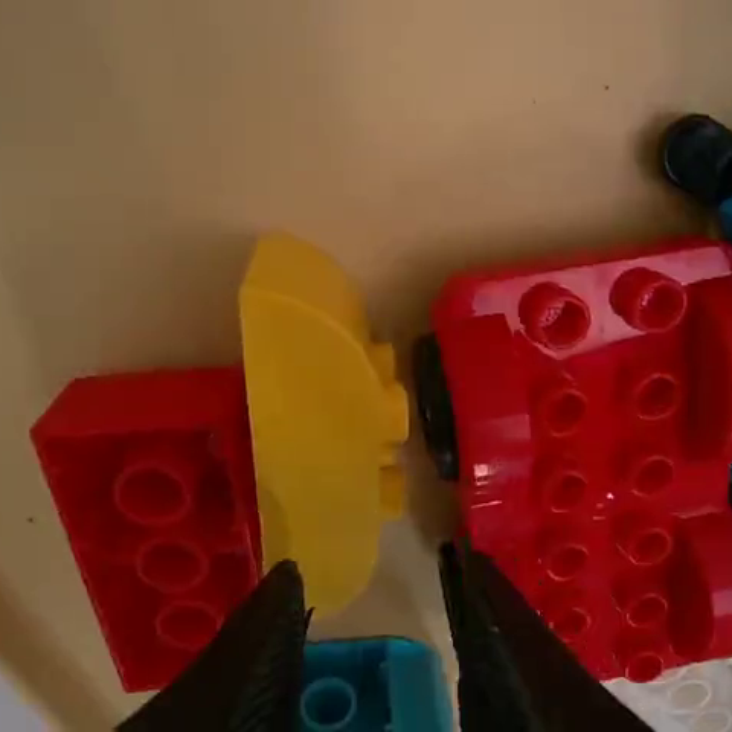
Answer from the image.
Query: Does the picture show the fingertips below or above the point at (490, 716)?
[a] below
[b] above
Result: b
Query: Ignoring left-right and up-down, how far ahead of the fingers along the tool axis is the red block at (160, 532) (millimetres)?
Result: 8 millimetres
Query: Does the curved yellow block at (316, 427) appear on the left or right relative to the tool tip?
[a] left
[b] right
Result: a
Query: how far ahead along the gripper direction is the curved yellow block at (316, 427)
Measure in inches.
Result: 0.3 inches
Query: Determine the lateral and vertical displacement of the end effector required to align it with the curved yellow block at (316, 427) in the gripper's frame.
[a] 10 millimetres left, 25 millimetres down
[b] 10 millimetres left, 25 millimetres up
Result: b
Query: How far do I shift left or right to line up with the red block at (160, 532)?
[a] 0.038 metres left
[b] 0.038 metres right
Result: a
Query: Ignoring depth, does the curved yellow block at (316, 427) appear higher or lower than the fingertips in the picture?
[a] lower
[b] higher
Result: b
